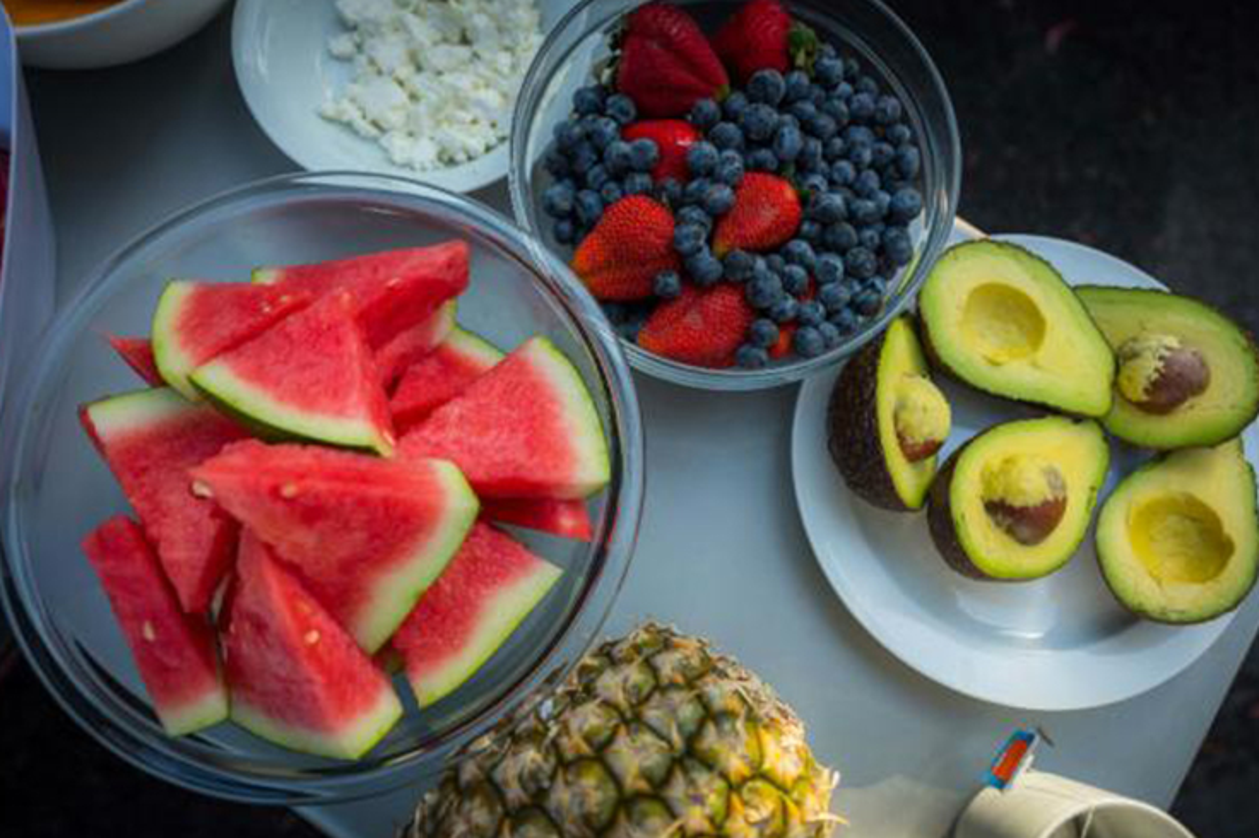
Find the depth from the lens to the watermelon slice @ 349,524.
Approximately 740 millimeters.
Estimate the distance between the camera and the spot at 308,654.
Approximately 737 millimeters.
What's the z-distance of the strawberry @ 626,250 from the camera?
Approximately 856 millimeters.
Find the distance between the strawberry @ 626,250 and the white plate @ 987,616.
Approximately 256 millimeters.
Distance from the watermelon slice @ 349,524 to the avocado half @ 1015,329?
Approximately 357 millimeters.
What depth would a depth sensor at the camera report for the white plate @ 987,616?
Approximately 922 millimeters.
